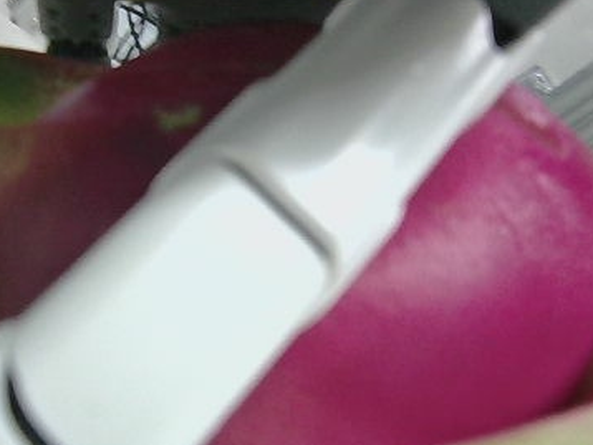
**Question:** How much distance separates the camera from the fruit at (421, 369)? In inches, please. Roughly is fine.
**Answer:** roughly 3 inches

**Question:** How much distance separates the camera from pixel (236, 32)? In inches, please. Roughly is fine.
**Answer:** roughly 4 inches

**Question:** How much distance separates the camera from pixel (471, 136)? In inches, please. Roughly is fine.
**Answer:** roughly 4 inches

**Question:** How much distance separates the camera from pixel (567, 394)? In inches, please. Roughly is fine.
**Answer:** roughly 4 inches

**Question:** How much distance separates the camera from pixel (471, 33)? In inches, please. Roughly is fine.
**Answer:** roughly 3 inches

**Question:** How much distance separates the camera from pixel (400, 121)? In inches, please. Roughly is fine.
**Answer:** roughly 3 inches

